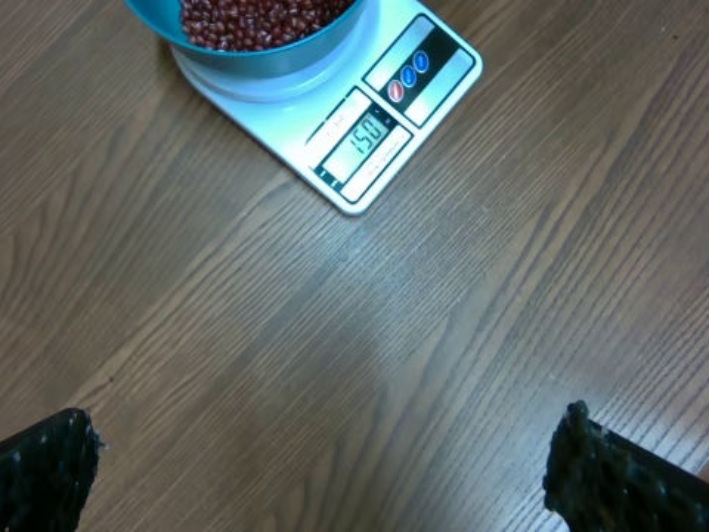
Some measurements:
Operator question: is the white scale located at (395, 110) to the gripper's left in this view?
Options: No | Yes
No
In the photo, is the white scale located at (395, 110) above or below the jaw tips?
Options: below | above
above
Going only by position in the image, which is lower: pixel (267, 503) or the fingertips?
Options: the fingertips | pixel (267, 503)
pixel (267, 503)
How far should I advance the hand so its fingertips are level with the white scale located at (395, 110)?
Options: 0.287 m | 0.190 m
0.287 m
